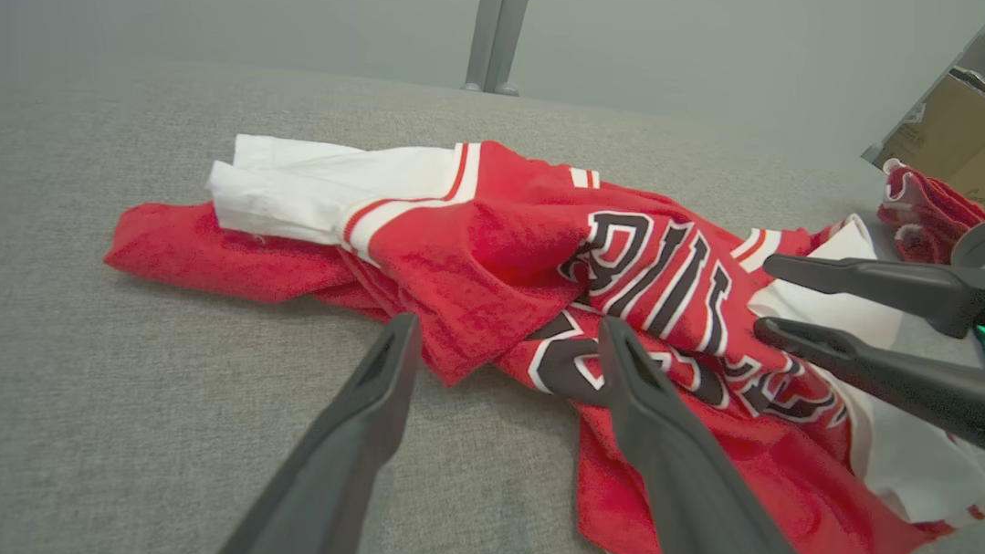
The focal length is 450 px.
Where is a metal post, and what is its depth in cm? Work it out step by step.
Location: (487, 36)
Opposite edges: (472, 39), (517, 44)
Size in pixels = sqrt((517 - 472)**2 + (44 - 39)**2) = 45 px
True size ~ 6.1 cm
Distance from the camera = focal length * true size / size in pixels = 450 * 6.1 / 45 = 61.0 cm
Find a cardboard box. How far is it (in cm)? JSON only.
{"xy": [979, 141], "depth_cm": 81.4}
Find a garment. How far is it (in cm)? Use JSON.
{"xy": [477, 259], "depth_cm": 15.1}
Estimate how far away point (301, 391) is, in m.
0.152
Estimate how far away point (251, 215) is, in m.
0.148
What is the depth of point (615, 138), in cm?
33.4
